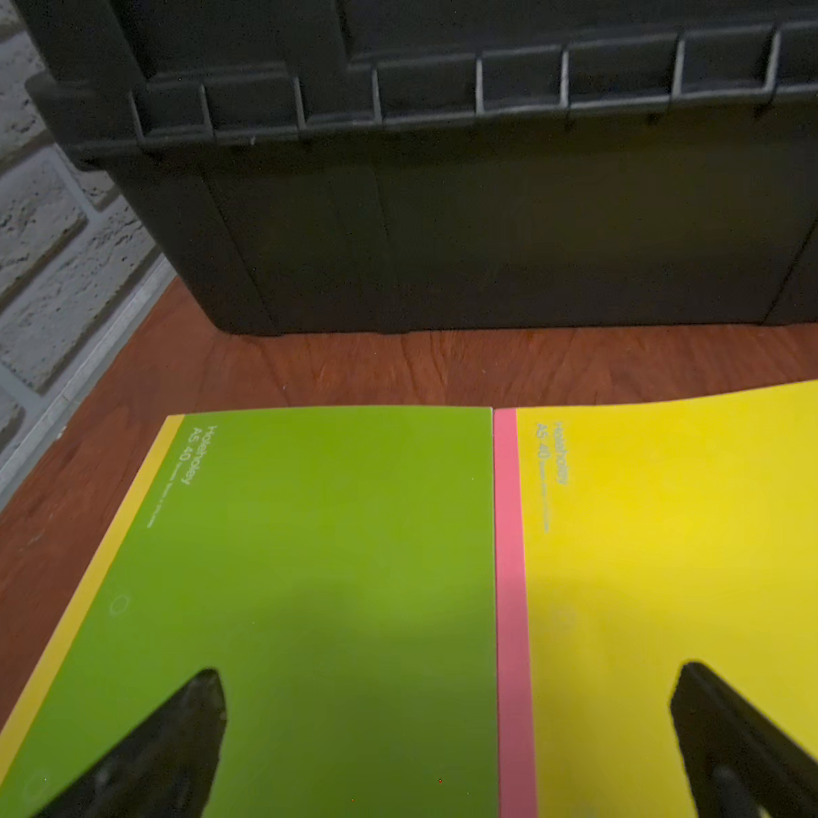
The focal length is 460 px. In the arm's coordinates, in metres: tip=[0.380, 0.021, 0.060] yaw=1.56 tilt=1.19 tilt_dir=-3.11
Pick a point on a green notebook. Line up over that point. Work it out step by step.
Green notebook: at (309, 566)
Where the gripper would land: (475, 719)
Error right in the picture ≈ -0.058 m
Error up in the picture ≈ 0.045 m
Picture right, in the arm's axes = (cos(yaw), sin(yaw)) = (cos(1.56), sin(1.56)) = (0.011, 1.000)
Picture up, in the arm's axes = (-sin(yaw), cos(yaw)) = (-1.000, 0.011)
Move = error right · picture right + error up · picture up = -0.058 · (0.011, 1.000) + 0.045 · (-1.000, 0.011) = (-0.046, -0.058) m
New position = tip + move = (0.380, 0.021) + (-0.046, -0.058) = (0.334, -0.037) m
Distance to move = √((-0.046)² + (-0.058)²) = 0.074 m
Lined up before moving (within 0.02 m)? 0.074 ≥ 0.02, so no
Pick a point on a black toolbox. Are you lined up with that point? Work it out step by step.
Black toolbox: at (556, 176)
Where the gripper would land: (475, 719)
Error right in the picture ≈ 0.038 m
Error up in the picture ≈ 0.142 m
Picture right, in the arm's axes = (cos(yaw), sin(yaw)) = (cos(1.56), sin(1.56)) = (0.011, 1.000)
Picture up, in the arm's axes = (-sin(yaw), cos(yaw)) = (-1.000, 0.011)
Move = error right · picture right + error up · picture up = 0.038 · (0.011, 1.000) + 0.142 · (-1.000, 0.011) = (-0.142, 0.040) m
New position = tip + move = (0.380, 0.021) + (-0.142, 0.040) = (0.238, 0.061) m
Distance to move = √((-0.142)² + 0.040²) = 0.148 m
Lined up (within 0.02 m)? 0.148 ≥ 0.02, so no
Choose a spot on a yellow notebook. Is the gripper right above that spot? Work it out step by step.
Yellow notebook: at (767, 553)
Where the gripper would land: (475, 719)
Error right in the picture ≈ 0.096 m
Error up in the picture ≈ 0.041 m
Picture right, in the arm's axes = (cos(yaw), sin(yaw)) = (cos(1.56), sin(1.56)) = (0.011, 1.000)
Picture up, in the arm's axes = (-sin(yaw), cos(yaw)) = (-1.000, 0.011)
Move = error right · picture right + error up · picture up = 0.096 · (0.011, 1.000) + 0.041 · (-1.000, 0.011) = (-0.040, 0.096) m
New position = tip + move = (0.380, 0.021) + (-0.040, 0.096) = (0.340, 0.117) m
Distance to move = √((-0.040)² + 0.096²) = 0.104 m
Lined up (within 0.02 m)? 0.104 ≥ 0.02, so no
